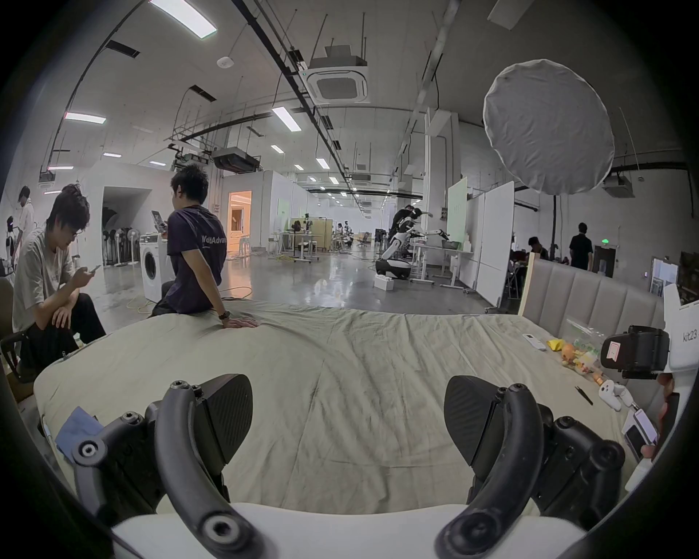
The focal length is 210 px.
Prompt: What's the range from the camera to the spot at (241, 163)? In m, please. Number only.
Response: 5.555

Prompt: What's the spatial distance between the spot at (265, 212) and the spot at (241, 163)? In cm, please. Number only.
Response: 193.4

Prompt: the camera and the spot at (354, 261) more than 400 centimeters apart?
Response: Yes.

